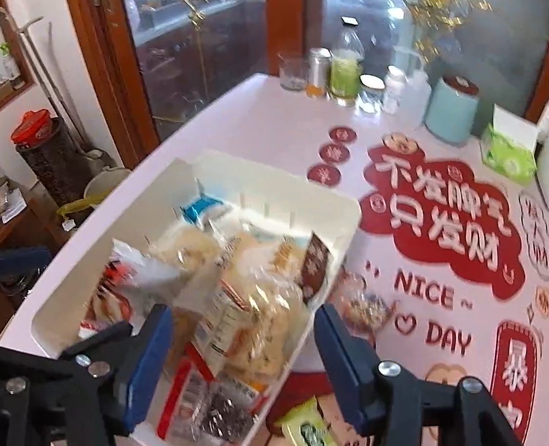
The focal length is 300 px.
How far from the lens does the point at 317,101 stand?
64.8 centimetres

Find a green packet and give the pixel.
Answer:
[309,432]

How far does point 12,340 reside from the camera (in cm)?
27.7

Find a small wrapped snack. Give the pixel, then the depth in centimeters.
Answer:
(365, 309), 30.5 centimeters

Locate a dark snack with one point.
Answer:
[215, 409]

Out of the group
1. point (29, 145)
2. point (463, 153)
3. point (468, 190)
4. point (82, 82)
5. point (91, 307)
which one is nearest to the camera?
point (91, 307)

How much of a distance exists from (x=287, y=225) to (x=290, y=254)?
2.67 inches

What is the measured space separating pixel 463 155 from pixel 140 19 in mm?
1035

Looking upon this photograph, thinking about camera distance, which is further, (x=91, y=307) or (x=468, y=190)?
(x=468, y=190)

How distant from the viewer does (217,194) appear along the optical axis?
0.43 metres

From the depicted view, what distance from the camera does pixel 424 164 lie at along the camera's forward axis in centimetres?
51.2

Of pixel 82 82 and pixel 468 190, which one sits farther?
pixel 82 82

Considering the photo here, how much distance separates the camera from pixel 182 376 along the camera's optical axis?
24.5 centimetres

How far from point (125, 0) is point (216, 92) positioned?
1.595ft

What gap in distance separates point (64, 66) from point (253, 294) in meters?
1.37

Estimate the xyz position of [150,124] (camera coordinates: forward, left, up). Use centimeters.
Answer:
(113.7, 50.9, 41.9)

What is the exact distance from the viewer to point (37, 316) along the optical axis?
0.23 meters

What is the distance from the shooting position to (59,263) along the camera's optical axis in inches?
14.31

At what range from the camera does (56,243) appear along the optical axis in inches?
45.22

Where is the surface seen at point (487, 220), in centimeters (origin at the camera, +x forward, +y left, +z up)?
(42.9, -37.4, 0.7)
